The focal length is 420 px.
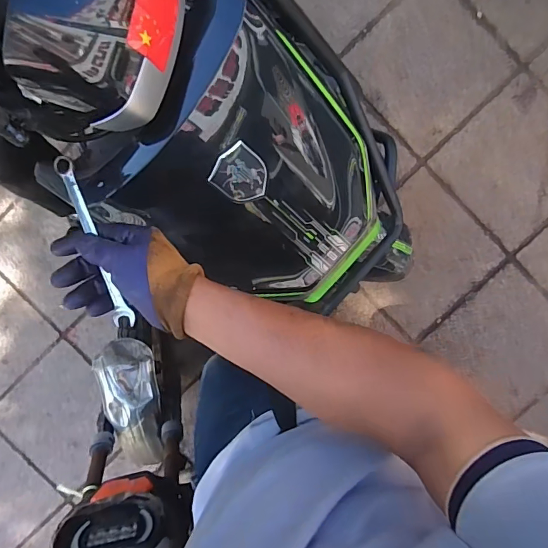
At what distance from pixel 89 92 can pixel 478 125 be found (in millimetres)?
1251

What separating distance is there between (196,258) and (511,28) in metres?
1.243

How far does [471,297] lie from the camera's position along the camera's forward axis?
4.451ft

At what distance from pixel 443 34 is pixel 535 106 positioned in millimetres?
365

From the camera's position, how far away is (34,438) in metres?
1.455

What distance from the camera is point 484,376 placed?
4.557 feet

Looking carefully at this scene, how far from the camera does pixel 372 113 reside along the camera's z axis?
4.210 feet

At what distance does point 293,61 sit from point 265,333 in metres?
0.355

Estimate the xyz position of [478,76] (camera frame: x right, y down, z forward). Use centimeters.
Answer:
(62.8, -60.7, 129.6)

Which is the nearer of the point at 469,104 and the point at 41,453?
the point at 469,104

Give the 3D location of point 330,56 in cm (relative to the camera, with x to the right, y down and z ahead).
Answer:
(8.4, -32.8, 63.4)

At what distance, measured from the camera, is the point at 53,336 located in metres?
1.412

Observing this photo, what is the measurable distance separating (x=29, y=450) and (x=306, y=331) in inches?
59.88

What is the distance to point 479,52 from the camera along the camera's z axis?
4.219 feet

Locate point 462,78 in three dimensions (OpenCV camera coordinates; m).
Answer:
(0.581, -0.603, 1.296)

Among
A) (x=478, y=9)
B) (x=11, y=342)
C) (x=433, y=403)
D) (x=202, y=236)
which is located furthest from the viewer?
(x=11, y=342)

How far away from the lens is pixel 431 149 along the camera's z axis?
1.318 meters

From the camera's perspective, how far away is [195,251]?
28.80 inches

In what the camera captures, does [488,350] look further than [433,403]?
Yes

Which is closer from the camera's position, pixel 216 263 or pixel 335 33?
pixel 216 263

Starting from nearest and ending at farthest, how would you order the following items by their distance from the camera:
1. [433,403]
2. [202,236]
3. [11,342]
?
[433,403]
[202,236]
[11,342]

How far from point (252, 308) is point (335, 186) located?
0.933 feet

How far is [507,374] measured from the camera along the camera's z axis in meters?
1.385
